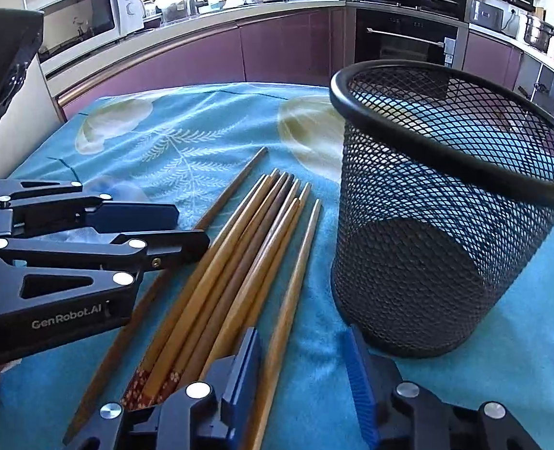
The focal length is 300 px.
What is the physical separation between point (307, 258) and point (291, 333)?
4.2 centimetres

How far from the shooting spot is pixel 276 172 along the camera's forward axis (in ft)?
0.66

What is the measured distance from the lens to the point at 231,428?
61mm

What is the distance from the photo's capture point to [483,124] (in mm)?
97

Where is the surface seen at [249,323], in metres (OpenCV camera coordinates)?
(-0.013, 0.043, 0.125)

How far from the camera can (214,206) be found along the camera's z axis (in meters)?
0.18

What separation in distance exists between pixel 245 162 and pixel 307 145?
0.163ft

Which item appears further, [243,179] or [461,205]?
[243,179]

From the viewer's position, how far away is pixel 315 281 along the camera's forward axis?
14.1cm

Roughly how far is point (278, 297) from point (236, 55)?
108.0 cm

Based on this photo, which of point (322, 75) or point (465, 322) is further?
point (322, 75)

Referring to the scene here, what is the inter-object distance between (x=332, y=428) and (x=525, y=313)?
116 mm

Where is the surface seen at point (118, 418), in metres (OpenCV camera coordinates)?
(-0.043, 0.049, 0.057)

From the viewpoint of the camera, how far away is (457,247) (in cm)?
6.7

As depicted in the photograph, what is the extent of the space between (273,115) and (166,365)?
219 mm

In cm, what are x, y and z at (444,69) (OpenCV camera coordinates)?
(6.7, -6.8, 9.7)

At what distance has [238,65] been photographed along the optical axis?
39.37 inches

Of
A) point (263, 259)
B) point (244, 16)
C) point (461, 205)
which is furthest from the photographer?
point (244, 16)

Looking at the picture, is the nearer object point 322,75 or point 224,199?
point 224,199

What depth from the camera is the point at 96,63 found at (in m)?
0.51

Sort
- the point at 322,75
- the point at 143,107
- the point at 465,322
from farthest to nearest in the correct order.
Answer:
the point at 322,75 > the point at 143,107 > the point at 465,322

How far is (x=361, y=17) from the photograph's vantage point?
1.73 m

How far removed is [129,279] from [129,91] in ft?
2.38
